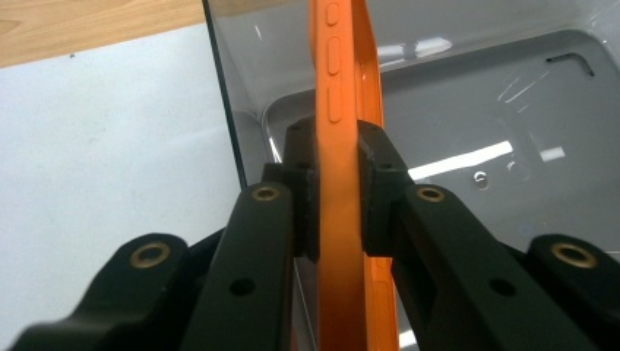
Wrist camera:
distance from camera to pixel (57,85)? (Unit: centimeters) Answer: I'd say 20 centimeters.
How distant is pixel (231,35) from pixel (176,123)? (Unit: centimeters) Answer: roughly 7 centimeters
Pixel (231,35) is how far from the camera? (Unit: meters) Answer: Estimated at 0.21 meters.
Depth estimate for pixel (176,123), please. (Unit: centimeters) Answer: Maybe 19 centimeters.
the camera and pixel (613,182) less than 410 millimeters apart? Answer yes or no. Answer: Yes
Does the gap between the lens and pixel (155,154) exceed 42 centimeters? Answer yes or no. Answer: No
